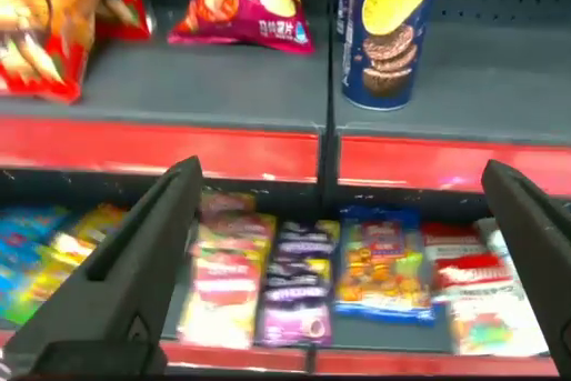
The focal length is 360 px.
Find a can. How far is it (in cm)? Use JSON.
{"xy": [388, 4], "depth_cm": 26.3}
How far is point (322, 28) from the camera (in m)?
0.47
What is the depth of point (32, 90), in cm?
30.3
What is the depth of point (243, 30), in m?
0.40
